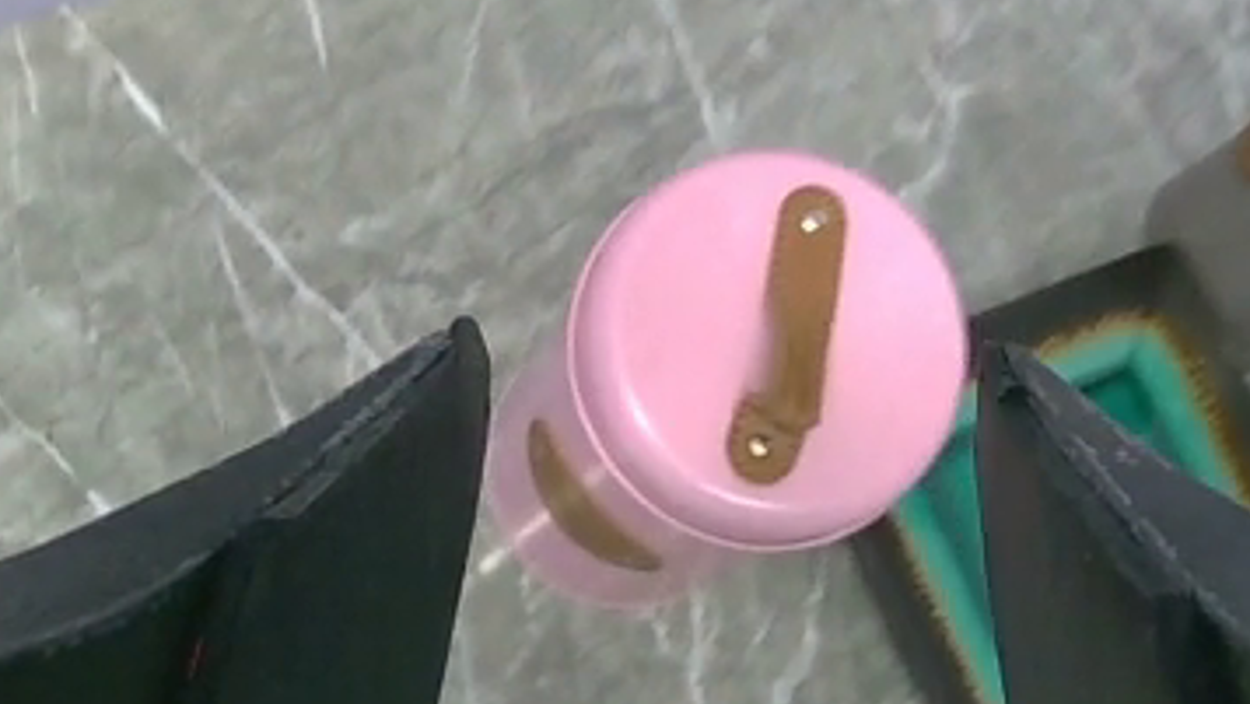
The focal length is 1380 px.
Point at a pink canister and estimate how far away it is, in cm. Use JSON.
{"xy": [744, 387], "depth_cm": 36.3}
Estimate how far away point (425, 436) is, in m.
0.13
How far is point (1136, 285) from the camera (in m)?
0.61
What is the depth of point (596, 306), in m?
0.36
